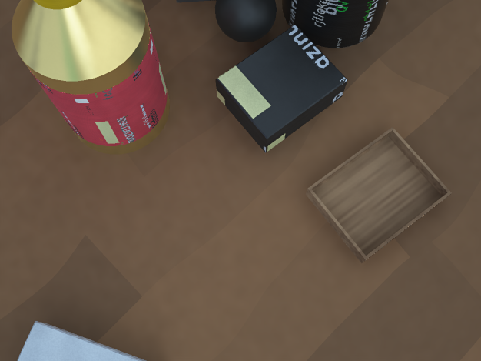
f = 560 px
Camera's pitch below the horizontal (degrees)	71°
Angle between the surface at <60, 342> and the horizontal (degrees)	0°
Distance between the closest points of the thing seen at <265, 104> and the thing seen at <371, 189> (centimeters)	4 centimetres
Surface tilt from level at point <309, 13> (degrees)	90°
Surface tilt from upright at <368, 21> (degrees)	0°
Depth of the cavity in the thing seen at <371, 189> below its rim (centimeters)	1 centimetre
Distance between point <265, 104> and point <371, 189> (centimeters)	9 centimetres
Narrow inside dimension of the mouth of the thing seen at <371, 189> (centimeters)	5 centimetres
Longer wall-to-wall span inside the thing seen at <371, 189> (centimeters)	7 centimetres
